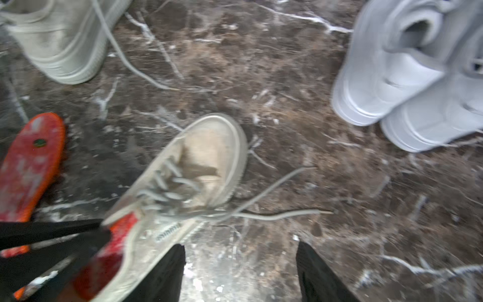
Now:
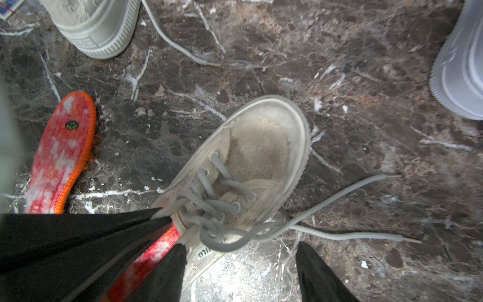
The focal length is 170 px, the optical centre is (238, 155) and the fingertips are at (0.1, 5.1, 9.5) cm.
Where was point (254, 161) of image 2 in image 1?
[201, 163]
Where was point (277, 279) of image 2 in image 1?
[230, 260]
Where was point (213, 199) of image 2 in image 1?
[167, 192]
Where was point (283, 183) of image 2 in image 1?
[224, 177]
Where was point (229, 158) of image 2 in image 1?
[182, 162]
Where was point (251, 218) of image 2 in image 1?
[201, 205]
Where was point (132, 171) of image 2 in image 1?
[100, 180]
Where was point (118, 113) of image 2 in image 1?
[87, 131]
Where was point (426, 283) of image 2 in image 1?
[338, 245]
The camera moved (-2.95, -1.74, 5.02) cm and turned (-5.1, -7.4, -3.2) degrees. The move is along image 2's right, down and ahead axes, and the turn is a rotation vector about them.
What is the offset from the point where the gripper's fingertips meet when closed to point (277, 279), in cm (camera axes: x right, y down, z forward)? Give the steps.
Match in image 1: (230, 260)
Lens distortion: small
With the camera's turn undone = (230, 260) rotated by (5.1, 7.4, 3.2) degrees = (247, 240)
Parallax in y = 240 - 279 = -39 px
Pixels from centre = 240 - 155 = 85 px
Depth = (focal length * move down - pixels from centre * move ahead) / parallax = (170 * (-1.74) - 85 * 5.02) / (-39) = (-295.8 - 426.7) / (-39) = -722.5 / (-39) = 18.5 cm
Right of the camera: about 4.2 cm
Down from the camera: about 12.7 cm
Offset = (right, down, depth) - fingertips = (4.2, 12.7, 18.5) - (0.1, 5.1, 9.5) = (4.1, 7.6, 9.0) cm
Is that point where the fingertips would close? no
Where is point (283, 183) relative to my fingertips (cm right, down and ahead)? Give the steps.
Match in image 1: (224, 177)
Lens distortion: small
With the camera's turn undone = (224, 177) rotated by (5.1, 7.4, 3.2) degrees = (245, 162)
Parallax in x = 245 - 283 = -38 px
Pixels from centre = 245 - 238 = 7 px
Depth = (focal length * move right - pixels from centre * move ahead) / parallax = (170 * (-2.95) - 7 * 5.02) / (-38) = (-501.5 - 35.14) / (-38) = -536.64 / (-38) = 14.1 cm
Right of the camera = (x - centre x) * depth / focal length = (283 - 238) * 14.1 / 170 = 3.7 cm
Down from the camera = (y - centre y) * depth / focal length = (183 - 155) * 14.1 / 170 = 2.3 cm
Offset = (right, down, depth) - fingertips = (3.7, 2.3, 14.1) - (0.1, 5.1, 9.5) = (3.6, -2.8, 4.6) cm
Is that point where the fingertips would close? no
